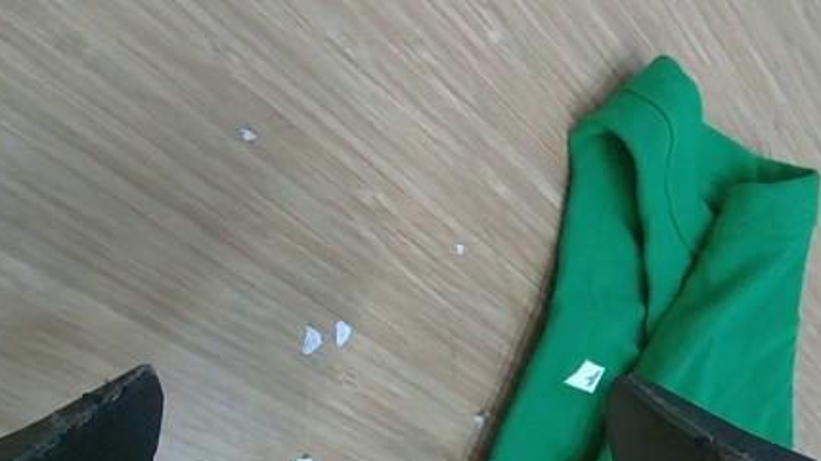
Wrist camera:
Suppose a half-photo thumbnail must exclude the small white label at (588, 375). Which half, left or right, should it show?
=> left
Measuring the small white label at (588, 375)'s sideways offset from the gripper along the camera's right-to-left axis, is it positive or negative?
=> negative
